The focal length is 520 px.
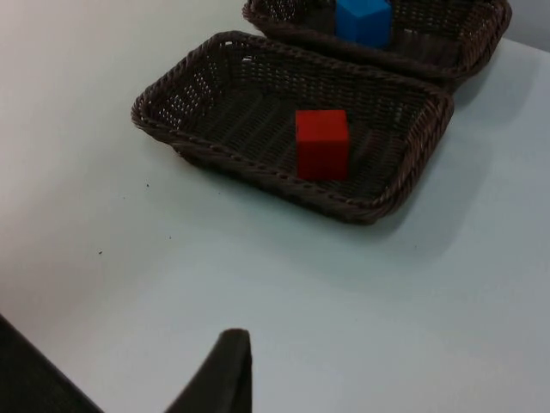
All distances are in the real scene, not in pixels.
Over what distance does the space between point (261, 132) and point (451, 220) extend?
21.9cm

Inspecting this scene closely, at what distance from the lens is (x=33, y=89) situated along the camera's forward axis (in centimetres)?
66.7

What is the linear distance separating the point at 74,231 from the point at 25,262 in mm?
52

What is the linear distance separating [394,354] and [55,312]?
0.28 metres

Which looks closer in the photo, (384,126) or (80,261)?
(80,261)

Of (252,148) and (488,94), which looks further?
(488,94)

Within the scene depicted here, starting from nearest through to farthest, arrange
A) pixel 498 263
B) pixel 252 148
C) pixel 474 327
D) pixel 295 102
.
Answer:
pixel 474 327 → pixel 498 263 → pixel 252 148 → pixel 295 102

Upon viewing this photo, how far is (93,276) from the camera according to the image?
1.555 feet

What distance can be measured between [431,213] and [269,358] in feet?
0.71

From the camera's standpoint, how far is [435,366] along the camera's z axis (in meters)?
0.41

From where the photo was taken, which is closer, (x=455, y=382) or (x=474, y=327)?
(x=455, y=382)

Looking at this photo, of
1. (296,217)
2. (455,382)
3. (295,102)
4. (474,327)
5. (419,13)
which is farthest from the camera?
(419,13)

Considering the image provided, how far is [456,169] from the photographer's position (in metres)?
0.55

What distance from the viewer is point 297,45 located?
0.61 meters

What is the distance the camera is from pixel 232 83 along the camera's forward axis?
0.63 meters

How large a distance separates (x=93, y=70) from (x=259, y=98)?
0.776 ft

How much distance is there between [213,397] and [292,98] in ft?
1.81

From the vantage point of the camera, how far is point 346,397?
1.292ft

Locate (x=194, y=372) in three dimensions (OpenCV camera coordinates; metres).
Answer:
(-0.062, 0.118, 0.411)

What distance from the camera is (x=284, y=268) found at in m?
0.47

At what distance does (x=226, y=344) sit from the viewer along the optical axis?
106 mm

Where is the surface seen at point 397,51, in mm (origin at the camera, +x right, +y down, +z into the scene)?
(155, -215, 665)

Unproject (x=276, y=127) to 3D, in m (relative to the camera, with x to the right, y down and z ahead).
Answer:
(0.003, -0.104, 0.580)
